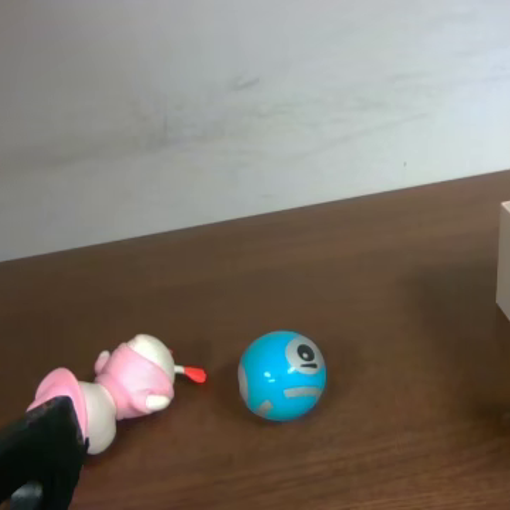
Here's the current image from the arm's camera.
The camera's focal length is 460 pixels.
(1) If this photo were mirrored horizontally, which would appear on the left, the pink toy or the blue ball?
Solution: the blue ball
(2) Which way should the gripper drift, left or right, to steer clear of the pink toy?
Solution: right
